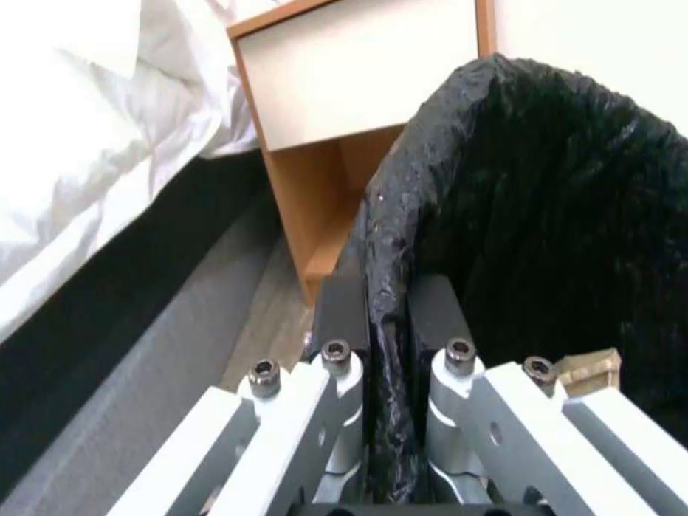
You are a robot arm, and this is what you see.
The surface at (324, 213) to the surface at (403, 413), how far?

That's roughly 762 mm.

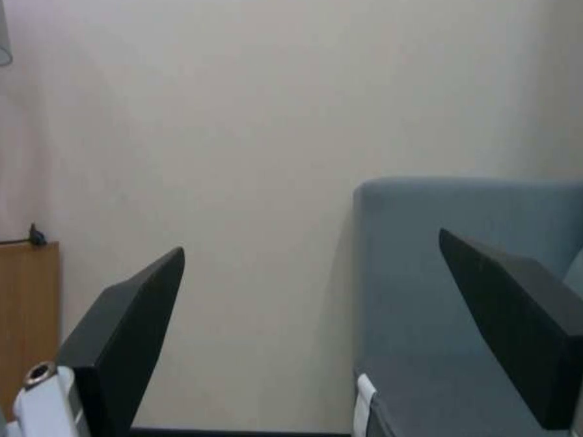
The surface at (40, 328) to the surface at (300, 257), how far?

That's roughly 688 mm.

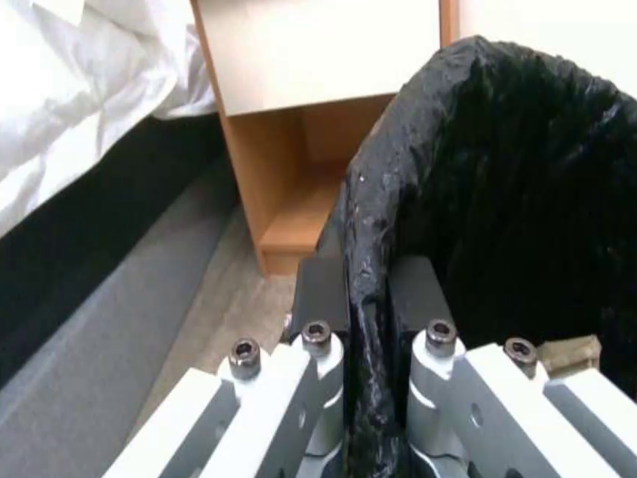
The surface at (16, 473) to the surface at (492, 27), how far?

That's roughly 934 mm.

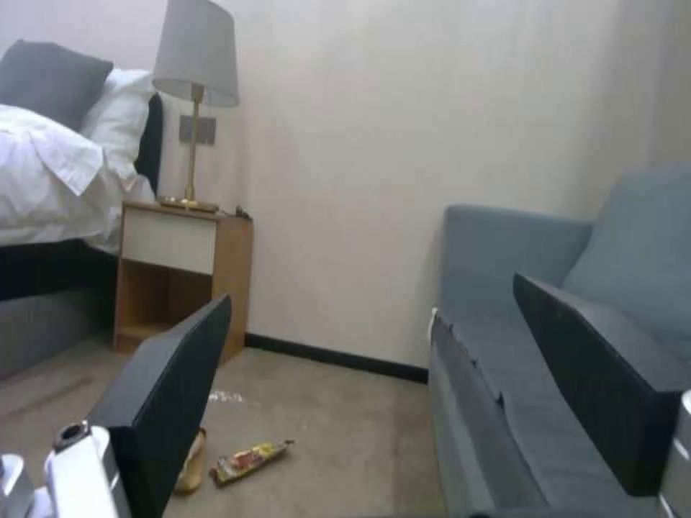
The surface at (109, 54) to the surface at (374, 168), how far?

That's roughly 1306 mm.

